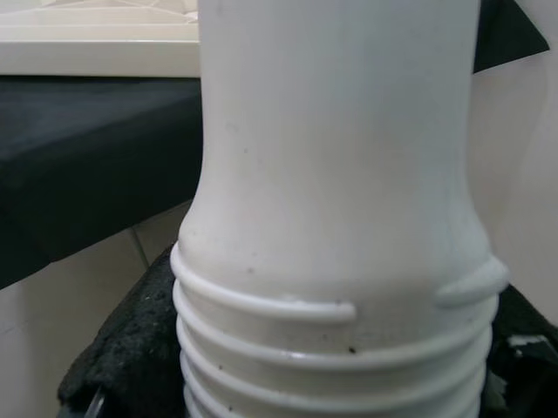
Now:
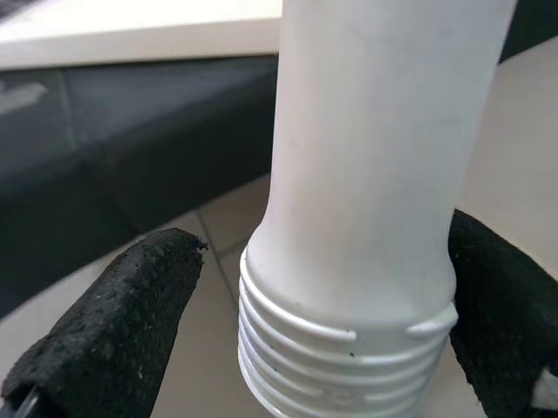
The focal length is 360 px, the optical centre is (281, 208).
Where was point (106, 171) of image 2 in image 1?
[12, 192]
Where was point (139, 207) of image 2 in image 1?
[53, 231]
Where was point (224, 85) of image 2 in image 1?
[149, 106]
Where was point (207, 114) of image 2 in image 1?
[131, 134]
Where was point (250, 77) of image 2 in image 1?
[177, 99]
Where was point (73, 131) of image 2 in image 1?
out of view
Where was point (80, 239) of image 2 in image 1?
out of view
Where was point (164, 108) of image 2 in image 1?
[82, 126]
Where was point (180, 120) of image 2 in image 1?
[99, 140]
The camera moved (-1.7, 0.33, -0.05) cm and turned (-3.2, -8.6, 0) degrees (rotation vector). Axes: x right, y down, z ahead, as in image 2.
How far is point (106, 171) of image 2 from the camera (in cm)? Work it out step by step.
Same point in image 1: (12, 192)
Lens distortion: small
With the camera's turn undone = (12, 192) rotated by (3.2, 8.6, 0) degrees = (87, 174)
Parallax in x = 87 - 106 = -19 px
Pixels from centre = 87 - 281 = -194 px
Depth = (focal length * move right - pixels from centre * move ahead) / parallax = (360 * (-1.7) - (-194) * (-0.05)) / (-19) = (-612 - 9.7) / (-19) = -621.7 / (-19) = 32.7 cm
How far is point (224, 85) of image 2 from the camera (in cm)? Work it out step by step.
Same point in image 1: (149, 106)
Lens distortion: small
With the camera's turn undone = (149, 106) rotated by (3.2, 8.6, 0) degrees = (206, 89)
Parallax in x = 206 - 224 = -18 px
Pixels from centre = 206 - 281 = -75 px
Depth = (focal length * move right - pixels from centre * move ahead) / parallax = (360 * (-1.7) - (-75) * (-0.05)) / (-18) = (-612 - 3.75) / (-18) = -615.75 / (-18) = 34.2 cm
